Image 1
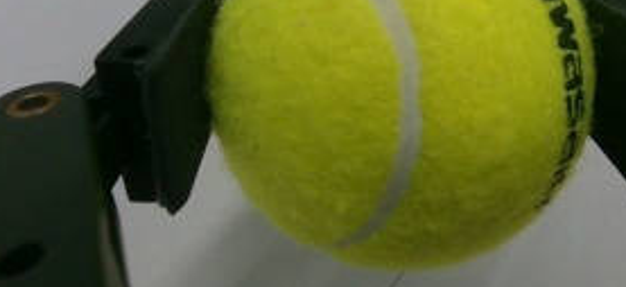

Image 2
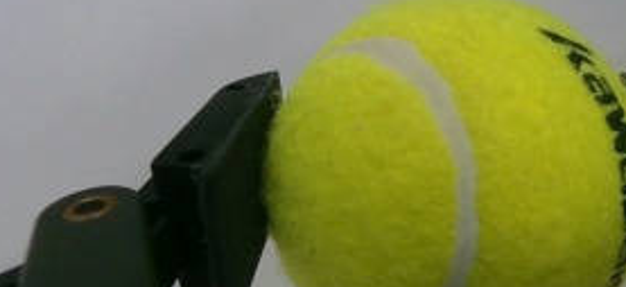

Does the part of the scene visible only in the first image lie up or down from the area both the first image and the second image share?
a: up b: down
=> b
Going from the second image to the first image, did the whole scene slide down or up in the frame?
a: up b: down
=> a
